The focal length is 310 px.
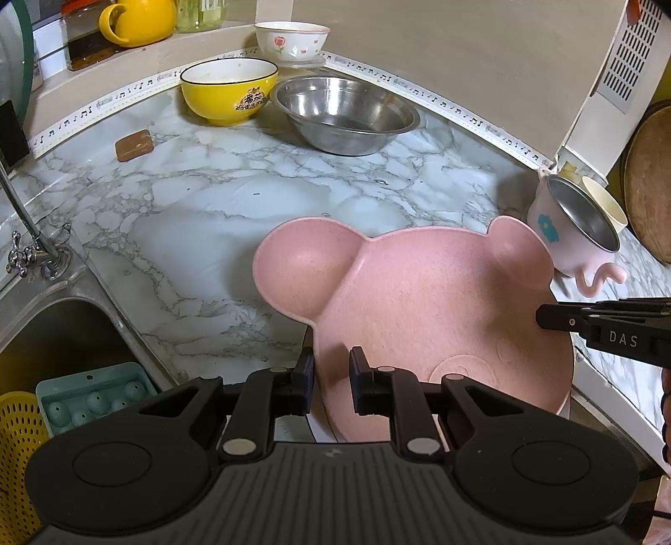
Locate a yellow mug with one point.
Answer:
(139, 21)

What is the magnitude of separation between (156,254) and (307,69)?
1.126 feet

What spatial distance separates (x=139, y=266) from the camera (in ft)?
0.741

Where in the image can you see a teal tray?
[92,398]

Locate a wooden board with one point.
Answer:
(649,184)

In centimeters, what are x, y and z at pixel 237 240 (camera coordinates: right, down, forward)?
(-7.9, -3.2, 25.6)

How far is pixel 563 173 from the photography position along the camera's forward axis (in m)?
0.439

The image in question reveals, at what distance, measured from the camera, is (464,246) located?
209 millimetres

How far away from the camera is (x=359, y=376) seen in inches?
4.26

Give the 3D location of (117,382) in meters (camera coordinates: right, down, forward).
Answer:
(-0.234, 0.114, 0.271)

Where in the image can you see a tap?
(29,251)

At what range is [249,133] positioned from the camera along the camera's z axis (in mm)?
358

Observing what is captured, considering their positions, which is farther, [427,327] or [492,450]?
[427,327]

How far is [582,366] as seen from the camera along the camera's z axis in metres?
0.233

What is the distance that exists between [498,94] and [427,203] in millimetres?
195

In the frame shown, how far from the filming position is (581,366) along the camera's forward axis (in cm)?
23.3

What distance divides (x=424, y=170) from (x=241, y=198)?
0.224 metres

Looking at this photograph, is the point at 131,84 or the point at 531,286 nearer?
the point at 531,286

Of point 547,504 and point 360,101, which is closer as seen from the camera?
point 547,504

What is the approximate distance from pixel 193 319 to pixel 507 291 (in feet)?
0.761

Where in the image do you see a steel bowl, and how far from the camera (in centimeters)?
(345, 112), 40.6 centimeters

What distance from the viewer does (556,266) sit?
0.929 ft

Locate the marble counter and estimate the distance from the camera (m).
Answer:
(218, 201), 0.279 m
